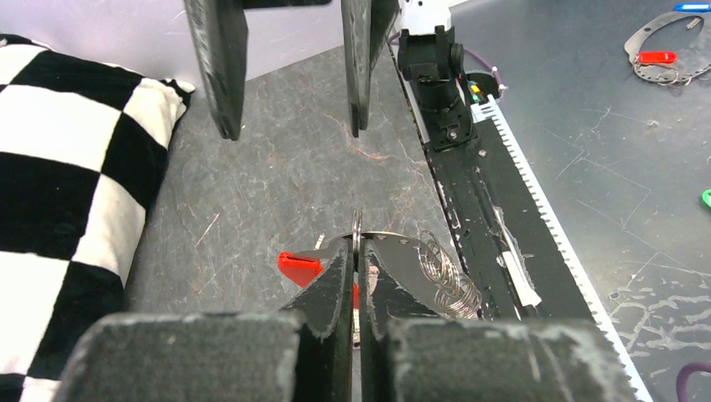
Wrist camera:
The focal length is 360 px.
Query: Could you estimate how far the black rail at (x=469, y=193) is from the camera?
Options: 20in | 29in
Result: 20in
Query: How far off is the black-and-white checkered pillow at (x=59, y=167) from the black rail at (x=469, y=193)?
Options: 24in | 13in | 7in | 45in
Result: 24in
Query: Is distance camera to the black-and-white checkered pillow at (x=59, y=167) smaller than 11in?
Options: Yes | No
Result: No
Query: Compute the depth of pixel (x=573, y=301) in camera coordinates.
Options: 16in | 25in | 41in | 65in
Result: 16in
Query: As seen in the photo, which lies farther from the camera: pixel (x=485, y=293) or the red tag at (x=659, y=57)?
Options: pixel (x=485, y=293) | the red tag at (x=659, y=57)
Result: the red tag at (x=659, y=57)
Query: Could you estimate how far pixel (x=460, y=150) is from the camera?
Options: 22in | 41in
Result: 22in
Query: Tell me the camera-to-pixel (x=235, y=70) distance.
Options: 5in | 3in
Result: 5in
